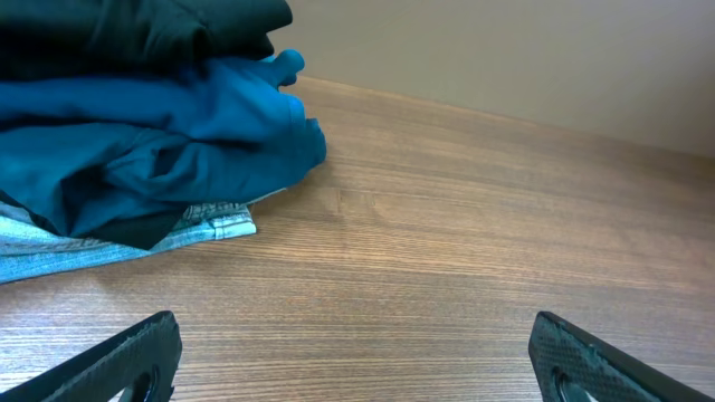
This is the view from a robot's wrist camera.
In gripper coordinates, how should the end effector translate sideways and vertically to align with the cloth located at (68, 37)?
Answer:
left 15.5 cm / up 6.7 cm
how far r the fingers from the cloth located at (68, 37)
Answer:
~22.0 cm
